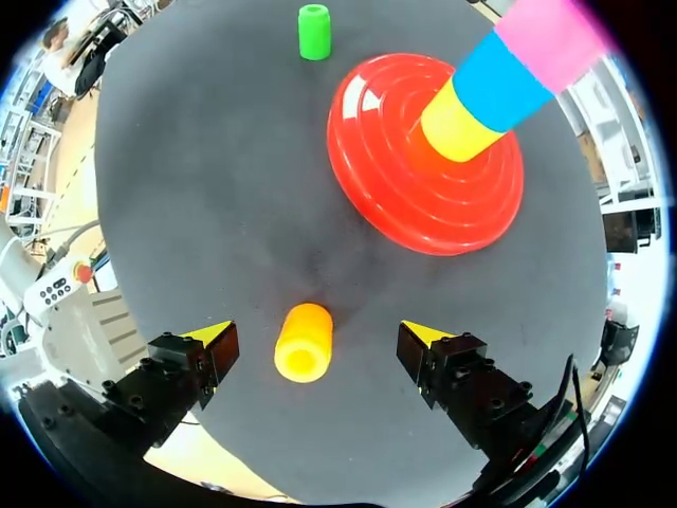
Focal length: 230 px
For this image, determine the depth of point <185, 102>. (in inches) Number only.
5.8

Report the depth value at the orange cylinder seen at <304, 341>. (in inches) Number only.
3.7

Quick check: how far is the orange cylinder seen at <304, 341> from point <156, 220> in inches? Number only.
6.3

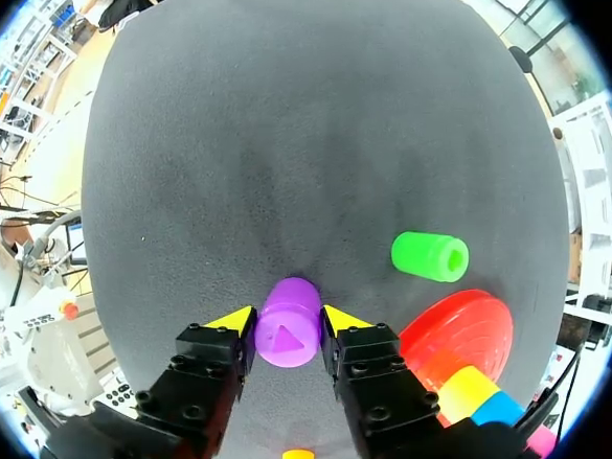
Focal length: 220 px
For this image, determine the depth of the purple cylinder seen at <289, 335>. (in inches) Number only.
3.1

Report the depth value at the green cylinder seen at <431, 253>. (in inches) Number only.
3.8

Quick check: how far is the purple cylinder seen at <289, 335> from point <219, 314> in inches? Number only.
3.1

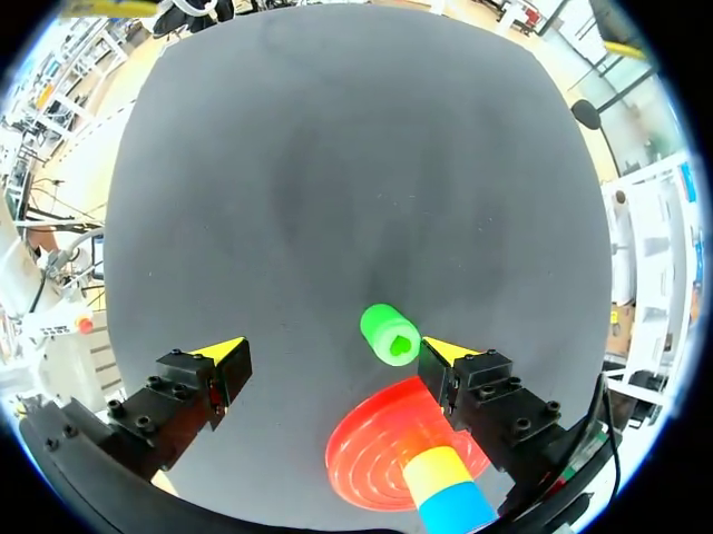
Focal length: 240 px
For this image, determine the depth of point <417, 67>. (in inches) Number only.
6.8

Report the depth value at the green cylinder seen at <391, 334>. (in inches) Number only.
4.1

Quick check: how far is the bench seen at <335, 166> from point <371, 119> in inches? Number only.
2.1

